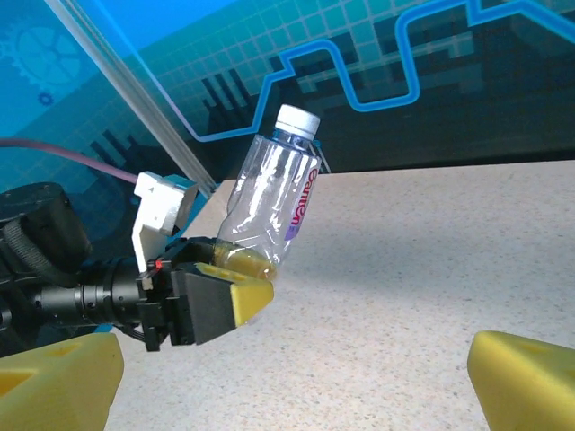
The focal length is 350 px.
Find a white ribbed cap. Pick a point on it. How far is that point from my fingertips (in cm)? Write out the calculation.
Where the fingertips would meet: pixel (294, 349), depth ≈ 9.3 cm
White ribbed cap: pixel (294, 120), depth ≈ 26.6 cm
Ahead = object depth - fingertip depth = 26.6 - 9.3 = 17.3 cm
Right of the fingertips ≈ 0.3 cm
Down from the fingertips ≈ -10.9 cm
Distance = √(ahead² + right² + down²) = √(17.3² + 0.3² + (-10.9)²) = 20.4 cm
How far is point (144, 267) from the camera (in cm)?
27.7
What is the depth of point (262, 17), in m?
0.62
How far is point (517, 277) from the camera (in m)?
0.47
